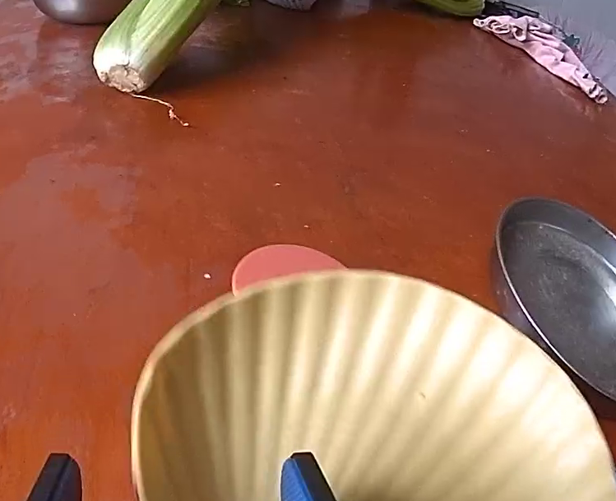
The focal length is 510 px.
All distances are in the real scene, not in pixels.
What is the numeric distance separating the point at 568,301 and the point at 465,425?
0.148m

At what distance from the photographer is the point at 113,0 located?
37.2 centimetres

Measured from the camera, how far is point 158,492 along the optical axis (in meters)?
0.111

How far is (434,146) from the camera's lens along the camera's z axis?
342 millimetres

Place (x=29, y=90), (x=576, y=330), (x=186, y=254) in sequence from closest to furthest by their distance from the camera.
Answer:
(x=186, y=254)
(x=576, y=330)
(x=29, y=90)

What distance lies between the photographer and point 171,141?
0.280 m

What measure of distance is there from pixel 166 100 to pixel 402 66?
0.230 meters

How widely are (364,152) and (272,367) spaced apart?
197 millimetres

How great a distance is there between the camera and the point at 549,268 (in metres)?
0.275

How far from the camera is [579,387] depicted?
19.7cm

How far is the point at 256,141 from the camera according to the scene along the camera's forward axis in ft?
0.970

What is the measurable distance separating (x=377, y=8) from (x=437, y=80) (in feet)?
0.629

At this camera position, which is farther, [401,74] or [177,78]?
[401,74]

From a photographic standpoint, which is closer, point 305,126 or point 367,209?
point 367,209

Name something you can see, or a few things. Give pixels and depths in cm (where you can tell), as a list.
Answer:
- orange plate (275,266)
- yellow shell-shaped plate (378,418): 15.3 cm

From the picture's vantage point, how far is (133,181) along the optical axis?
248 mm

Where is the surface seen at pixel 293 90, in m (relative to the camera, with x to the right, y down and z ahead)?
(-0.006, -0.115, 0.352)

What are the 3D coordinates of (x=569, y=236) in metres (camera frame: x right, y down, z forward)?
(0.170, -0.015, 0.295)
